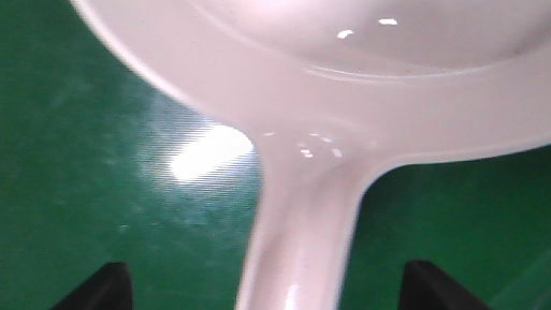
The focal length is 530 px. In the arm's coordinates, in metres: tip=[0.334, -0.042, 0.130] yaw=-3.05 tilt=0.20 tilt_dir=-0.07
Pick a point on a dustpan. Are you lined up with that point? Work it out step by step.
Dustpan: at (294, 295)
Going straight down, the gripper lands at: (290, 229)
Gap right in the picture ~ 0.002 m
Gap up in the picture ~ -0.020 m
Picture right, in the arm's axes = (cos(yaw), sin(yaw)) = (cos(-3.05), sin(-3.05)) = (-0.996, -0.091)
Picture up, in the arm's axes = (-sin(yaw), cos(yaw)) = (0.091, -0.996)
Move = gap right * picture right + gap up * picture up = 0.002 * (-0.996, -0.091) + (-0.020) * (0.091, -0.996) = (-0.004, 0.020) m
New position = tip + move = (0.334, -0.042) + (-0.004, 0.020) = (0.330, -0.022) m
Length of the move = sqrt((-0.004)**2 + 0.020**2) = 0.02040 m
Lined up (within 0.02 m)? 0.02040 >= 0.02, so no
